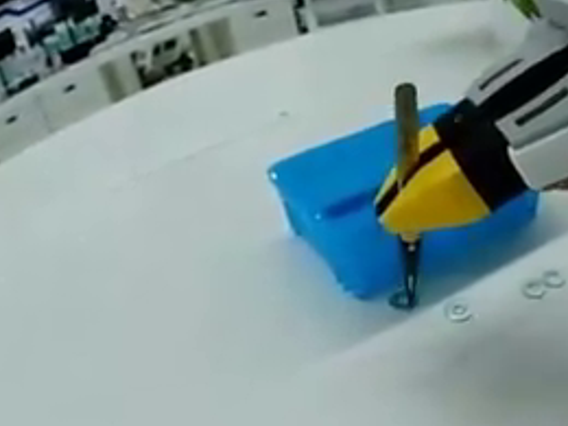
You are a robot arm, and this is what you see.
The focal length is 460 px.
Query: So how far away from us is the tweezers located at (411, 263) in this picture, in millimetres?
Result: 227 mm.
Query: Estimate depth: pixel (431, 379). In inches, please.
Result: 8.3 in.
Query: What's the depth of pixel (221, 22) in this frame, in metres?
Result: 2.597 m.
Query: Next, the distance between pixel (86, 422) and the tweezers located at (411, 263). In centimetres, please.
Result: 21.3 cm.
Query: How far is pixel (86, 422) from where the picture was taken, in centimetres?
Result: 24.3 cm.
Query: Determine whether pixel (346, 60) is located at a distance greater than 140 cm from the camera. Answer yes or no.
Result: No.
